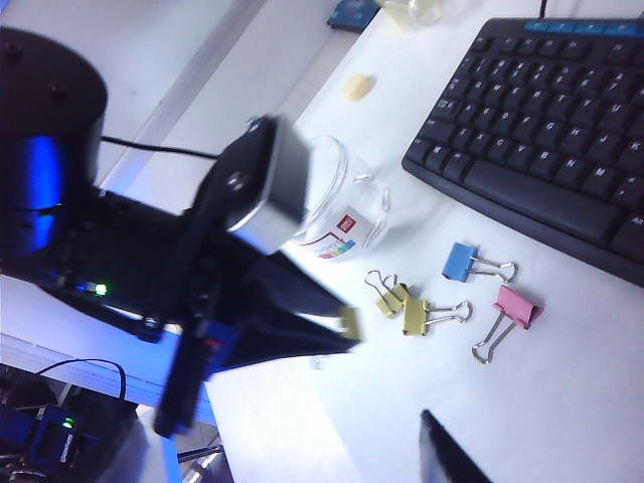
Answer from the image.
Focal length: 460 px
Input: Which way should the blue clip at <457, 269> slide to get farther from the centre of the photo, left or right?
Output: right
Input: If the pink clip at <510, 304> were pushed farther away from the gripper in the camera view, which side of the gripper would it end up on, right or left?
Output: right
